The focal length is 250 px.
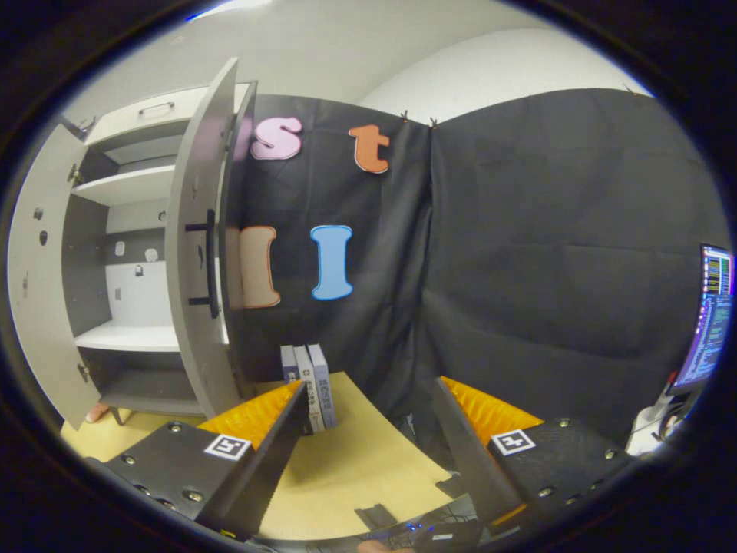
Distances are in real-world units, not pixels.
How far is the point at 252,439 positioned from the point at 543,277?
0.847 metres

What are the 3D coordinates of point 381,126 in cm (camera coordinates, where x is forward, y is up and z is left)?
(94.4, 79.8, -6.4)

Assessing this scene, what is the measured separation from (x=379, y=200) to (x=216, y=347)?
2.844ft

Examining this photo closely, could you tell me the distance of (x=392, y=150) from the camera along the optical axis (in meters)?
0.983

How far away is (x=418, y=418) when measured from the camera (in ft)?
3.719

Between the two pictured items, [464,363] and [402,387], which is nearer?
[464,363]

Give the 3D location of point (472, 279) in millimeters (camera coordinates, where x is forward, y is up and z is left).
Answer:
(894, -10, -407)

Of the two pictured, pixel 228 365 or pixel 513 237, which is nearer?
pixel 228 365

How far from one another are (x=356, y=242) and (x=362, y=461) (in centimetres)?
85.1

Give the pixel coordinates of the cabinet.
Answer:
(128, 269)

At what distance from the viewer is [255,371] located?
81.2 cm

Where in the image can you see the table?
[366,468]

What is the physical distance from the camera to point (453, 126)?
930 mm

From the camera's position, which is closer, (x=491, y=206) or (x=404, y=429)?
(x=491, y=206)

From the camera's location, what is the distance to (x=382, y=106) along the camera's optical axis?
176.9 centimetres

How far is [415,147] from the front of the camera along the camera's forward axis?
3.360 ft

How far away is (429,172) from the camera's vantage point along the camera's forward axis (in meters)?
1.051

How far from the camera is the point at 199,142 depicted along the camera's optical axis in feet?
0.710

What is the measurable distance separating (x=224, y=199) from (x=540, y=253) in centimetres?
89.9
